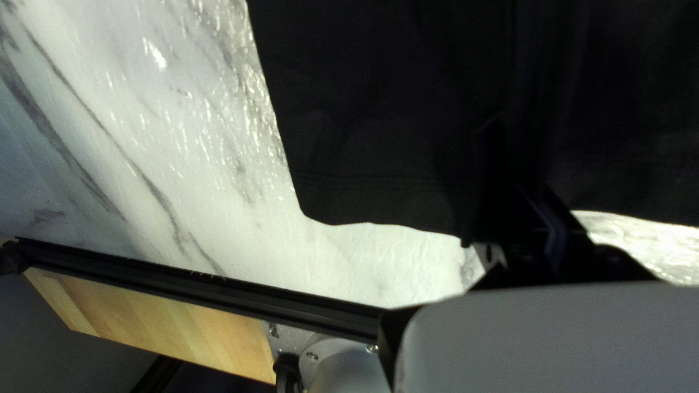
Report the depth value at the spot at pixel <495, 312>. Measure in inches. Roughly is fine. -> It's 3 inches away.
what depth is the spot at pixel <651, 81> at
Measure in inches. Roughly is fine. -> Roughly 5 inches from the viewpoint.
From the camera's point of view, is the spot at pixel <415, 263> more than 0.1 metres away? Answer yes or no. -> Yes
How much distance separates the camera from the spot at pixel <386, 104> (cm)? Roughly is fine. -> Close to 16 centimetres.
